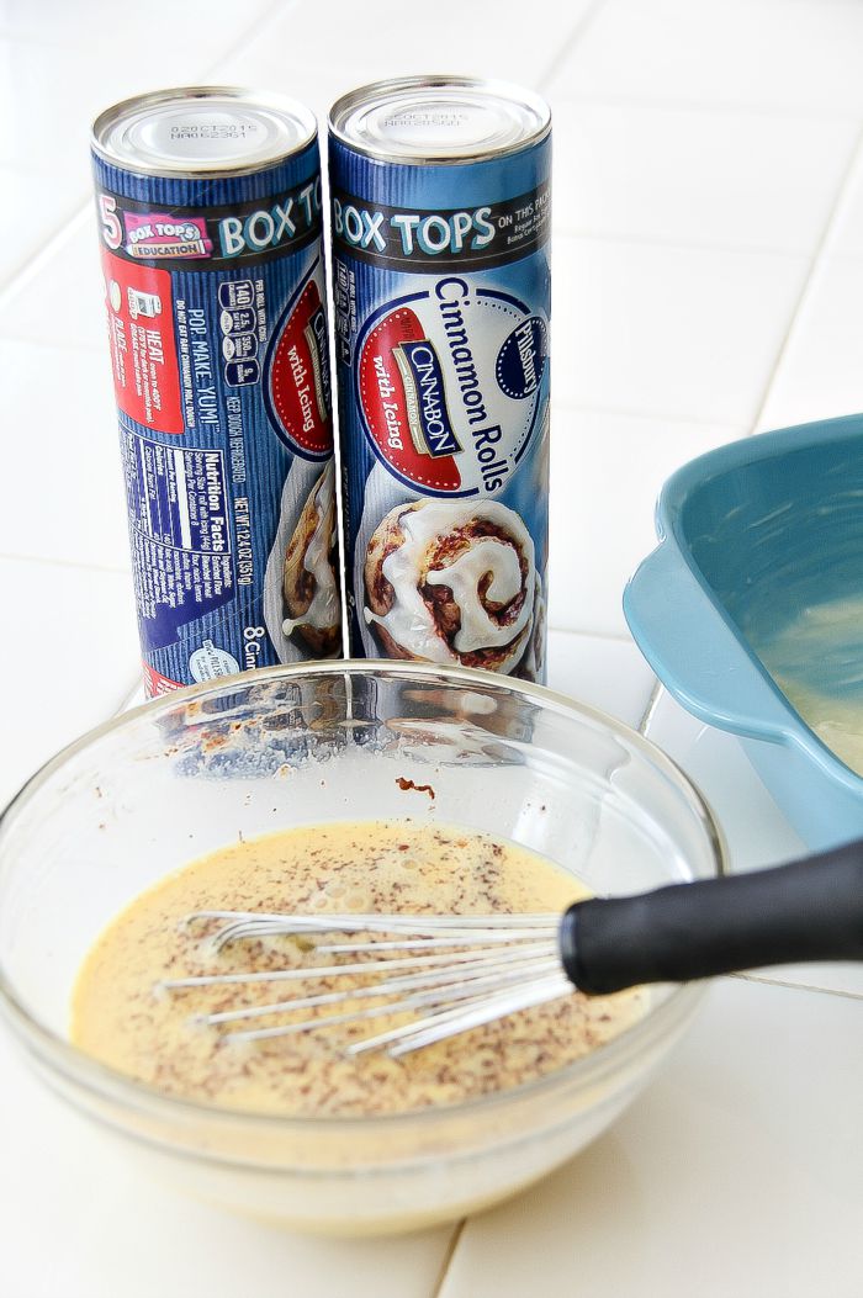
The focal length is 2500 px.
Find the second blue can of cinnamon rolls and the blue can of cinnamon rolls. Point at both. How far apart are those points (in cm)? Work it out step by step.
Second blue can of cinnamon rolls: at (444, 367), depth ≈ 73.4 cm
Blue can of cinnamon rolls: at (222, 377), depth ≈ 73.3 cm
Difference in the image plane ≈ 6.5 cm
Depth difference = 73.4 − 73.3 = 0.1 cm
Straight-line distance = √(difference in the image plane² + depth difference²) = √(6.5² + 0.1²) = 6.5 cm
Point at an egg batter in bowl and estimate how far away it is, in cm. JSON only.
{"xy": [317, 1054], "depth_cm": 65.8}
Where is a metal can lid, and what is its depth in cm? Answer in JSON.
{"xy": [201, 132], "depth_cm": 72.8}
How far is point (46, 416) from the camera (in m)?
1.003
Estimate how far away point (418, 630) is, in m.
0.773
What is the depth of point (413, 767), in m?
0.776
